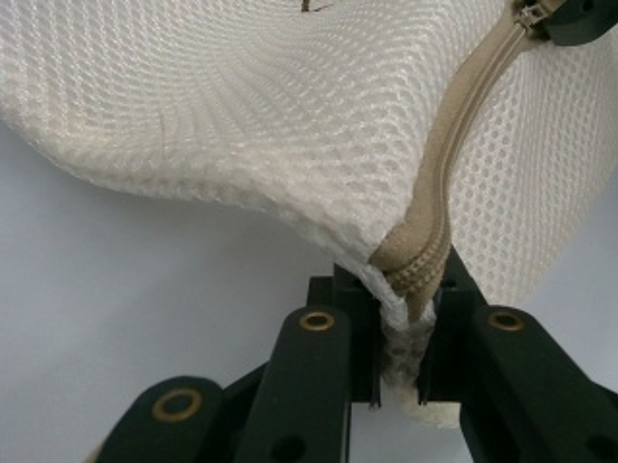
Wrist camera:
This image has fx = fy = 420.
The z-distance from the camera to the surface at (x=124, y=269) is 0.126 metres.
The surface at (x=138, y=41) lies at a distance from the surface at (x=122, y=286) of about 0.074 metres.
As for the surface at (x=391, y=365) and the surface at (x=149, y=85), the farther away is the surface at (x=149, y=85).
